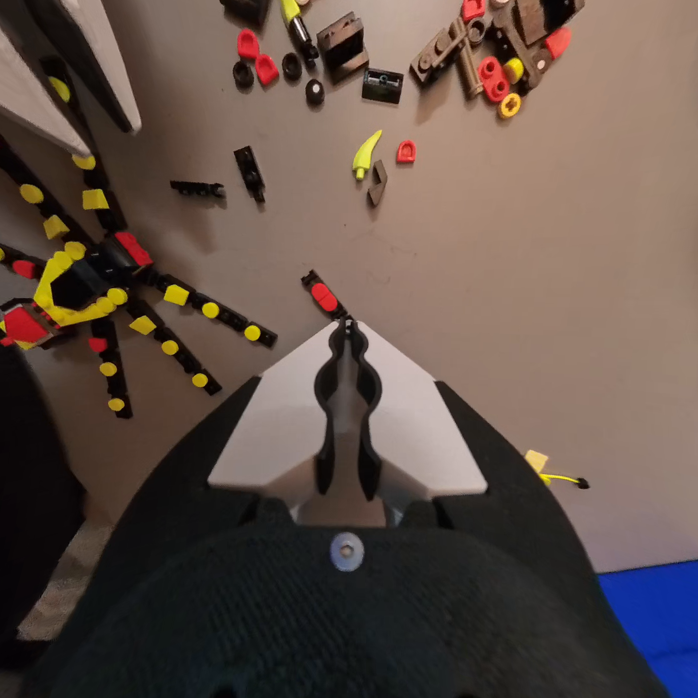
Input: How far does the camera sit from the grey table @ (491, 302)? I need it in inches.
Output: Around 6.1 in.
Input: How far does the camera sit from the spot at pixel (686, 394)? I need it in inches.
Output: Around 6.8 in.
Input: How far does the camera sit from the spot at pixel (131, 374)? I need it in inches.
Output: Around 7.0 in.
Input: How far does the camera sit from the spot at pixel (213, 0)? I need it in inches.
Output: Around 4.5 in.
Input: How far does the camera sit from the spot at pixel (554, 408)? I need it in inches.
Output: Around 7.1 in.
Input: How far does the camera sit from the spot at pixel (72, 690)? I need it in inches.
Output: Around 1.5 in.
